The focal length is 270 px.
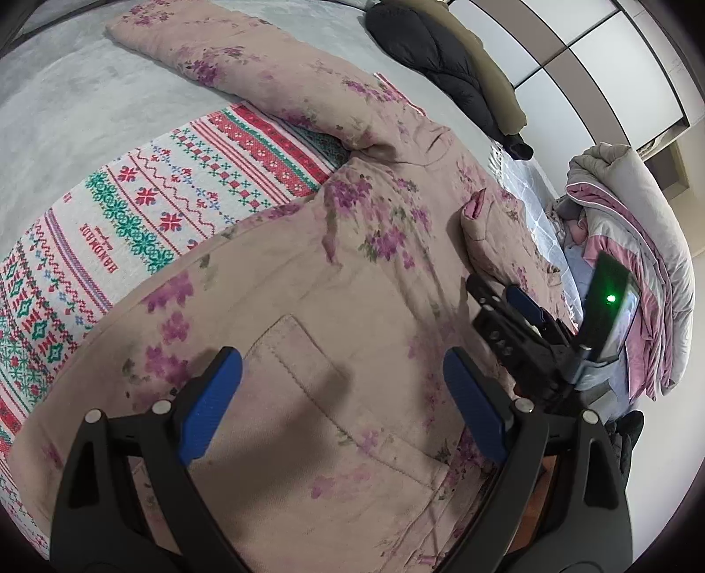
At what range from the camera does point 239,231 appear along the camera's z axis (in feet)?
0.47

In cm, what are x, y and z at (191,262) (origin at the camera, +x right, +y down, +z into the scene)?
(-7.7, -0.9, 12.2)

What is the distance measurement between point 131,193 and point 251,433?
0.16 meters

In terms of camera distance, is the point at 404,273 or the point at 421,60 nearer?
the point at 404,273

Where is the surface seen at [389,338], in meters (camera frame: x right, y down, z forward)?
(0.029, 0.037, 0.166)

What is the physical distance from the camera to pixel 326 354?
142mm

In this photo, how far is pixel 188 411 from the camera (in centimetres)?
6.6

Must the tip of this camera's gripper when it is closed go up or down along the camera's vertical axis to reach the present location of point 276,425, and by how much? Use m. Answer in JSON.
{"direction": "down", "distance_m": 0.036}

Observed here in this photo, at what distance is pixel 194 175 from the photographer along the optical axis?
0.523 ft

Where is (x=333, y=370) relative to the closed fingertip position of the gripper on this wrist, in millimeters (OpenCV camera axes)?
(-5, 15, 10)

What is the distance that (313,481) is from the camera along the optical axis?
0.364ft

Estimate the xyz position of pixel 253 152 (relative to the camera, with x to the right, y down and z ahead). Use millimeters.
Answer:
(-71, -101, 188)

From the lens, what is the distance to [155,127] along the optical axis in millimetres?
156

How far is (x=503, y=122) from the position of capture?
1.765 feet

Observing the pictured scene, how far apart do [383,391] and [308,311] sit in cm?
6.7

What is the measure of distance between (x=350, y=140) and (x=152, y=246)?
0.17 meters

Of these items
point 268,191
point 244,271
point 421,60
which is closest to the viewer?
point 244,271

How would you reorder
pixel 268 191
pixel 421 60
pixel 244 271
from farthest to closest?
pixel 421 60, pixel 268 191, pixel 244 271

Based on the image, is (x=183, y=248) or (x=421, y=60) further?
(x=421, y=60)

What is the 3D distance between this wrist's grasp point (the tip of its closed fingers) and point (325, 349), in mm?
16

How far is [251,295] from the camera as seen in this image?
5.18 inches

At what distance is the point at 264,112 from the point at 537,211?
625 millimetres

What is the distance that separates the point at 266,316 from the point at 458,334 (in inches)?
5.87

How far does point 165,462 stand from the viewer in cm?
4.5

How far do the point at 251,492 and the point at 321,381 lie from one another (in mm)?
72

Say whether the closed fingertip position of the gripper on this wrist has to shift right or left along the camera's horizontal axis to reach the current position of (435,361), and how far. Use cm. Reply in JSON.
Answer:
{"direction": "right", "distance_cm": 6.8}
